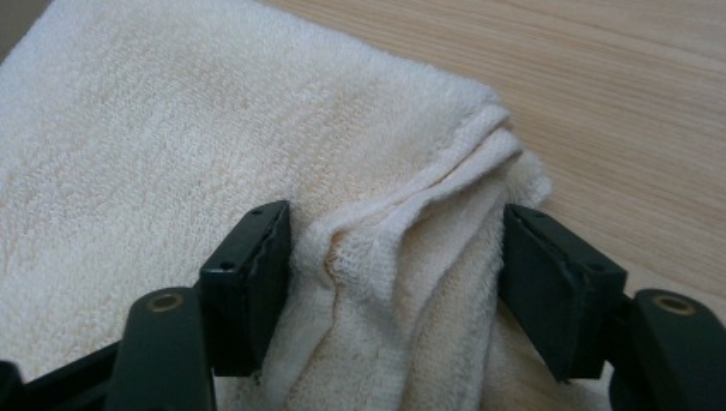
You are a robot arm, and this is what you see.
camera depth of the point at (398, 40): 16.0 centimeters
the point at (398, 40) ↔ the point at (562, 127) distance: 7.7 centimeters
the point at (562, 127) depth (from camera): 12.5 centimeters
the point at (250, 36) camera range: 10.2 centimeters
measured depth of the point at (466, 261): 8.6 centimeters
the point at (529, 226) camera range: 8.1 centimeters
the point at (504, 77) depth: 14.0 centimeters
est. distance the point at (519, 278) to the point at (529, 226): 1.2 centimeters
